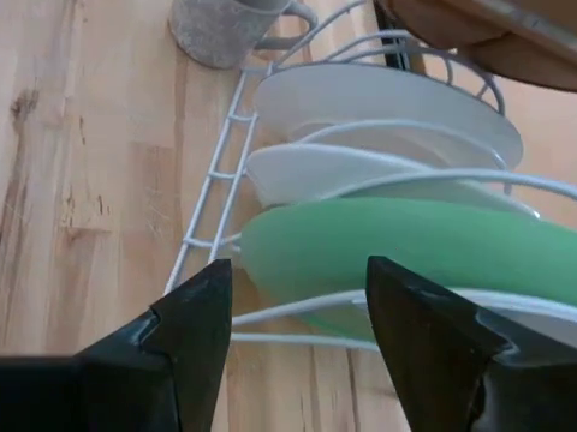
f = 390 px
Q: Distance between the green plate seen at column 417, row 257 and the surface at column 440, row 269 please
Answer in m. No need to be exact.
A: It's about 0.01 meters.
